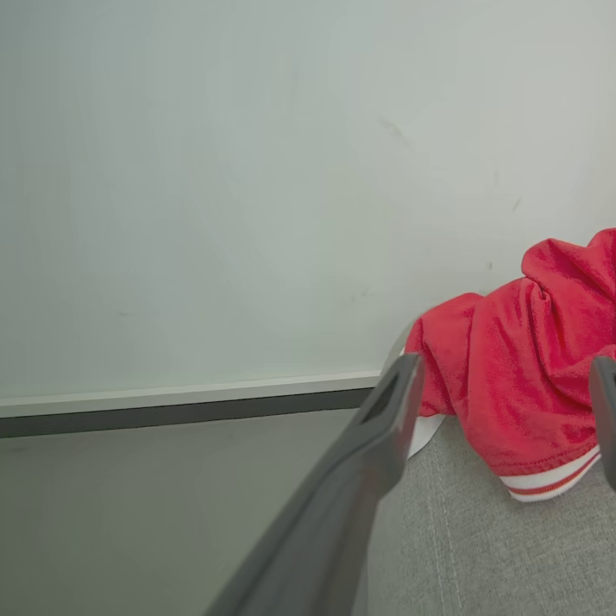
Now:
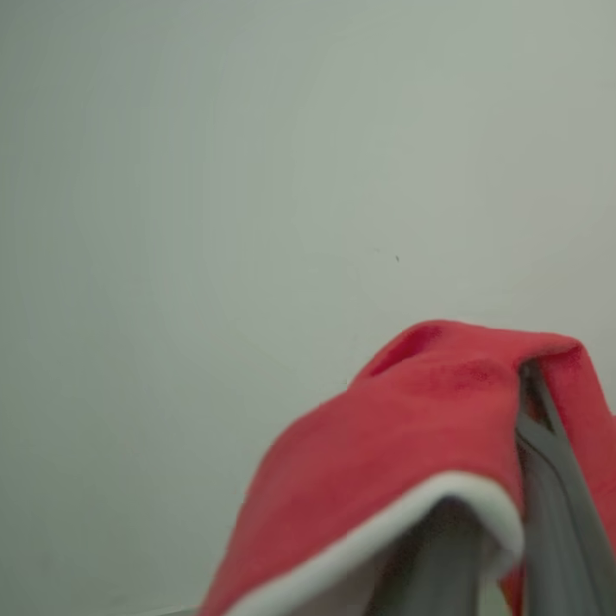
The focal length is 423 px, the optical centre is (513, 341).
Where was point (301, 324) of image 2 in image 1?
[207, 27]
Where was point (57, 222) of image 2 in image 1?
out of view
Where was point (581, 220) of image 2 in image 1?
out of view
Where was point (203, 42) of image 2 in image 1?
out of view
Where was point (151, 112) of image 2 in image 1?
out of view
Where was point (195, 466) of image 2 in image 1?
[54, 221]
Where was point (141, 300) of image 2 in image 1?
out of view
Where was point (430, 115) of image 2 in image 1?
out of view
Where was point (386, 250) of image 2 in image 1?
out of view
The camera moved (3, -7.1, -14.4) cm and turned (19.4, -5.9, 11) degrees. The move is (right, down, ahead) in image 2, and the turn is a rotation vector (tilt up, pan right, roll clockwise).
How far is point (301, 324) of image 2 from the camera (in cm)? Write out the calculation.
Same point in image 1: (207, 27)
Lens distortion: too large to triangulate
Estimated depth ≈ 63.4 cm
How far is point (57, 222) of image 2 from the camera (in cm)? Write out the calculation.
Same point in image 1: out of view, so can't triangulate
Estimated depth ≈ 53.0 cm
